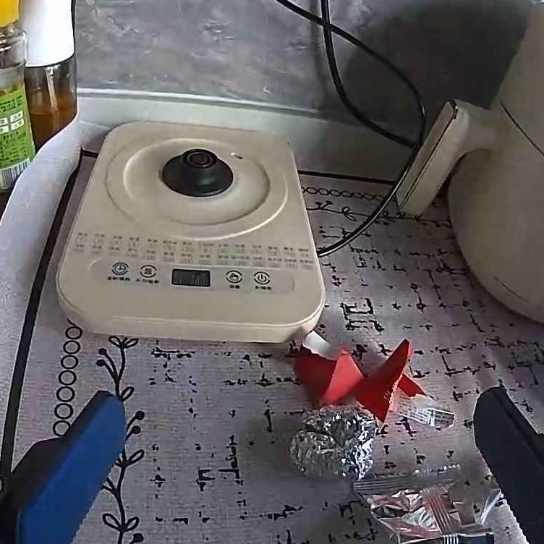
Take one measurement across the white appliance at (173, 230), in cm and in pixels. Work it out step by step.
Physical size ≈ 16.8 cm
Edges: (72, 225), (313, 238)
Apparent size = √((313 − 72)² + (238 − 225)²) = 241 px
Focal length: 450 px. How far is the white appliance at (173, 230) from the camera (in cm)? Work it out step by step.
Depth = focal length × physical size / apparent size = 450 × 16.8 / 241 = 31.4 cm
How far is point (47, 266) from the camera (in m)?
0.276
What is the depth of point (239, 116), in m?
0.397
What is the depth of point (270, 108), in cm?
40.5
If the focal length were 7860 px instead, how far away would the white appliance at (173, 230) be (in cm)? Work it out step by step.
Depth = focal length × physical size / apparent size = 7860 × 16.8 / 241 = 547.9 cm
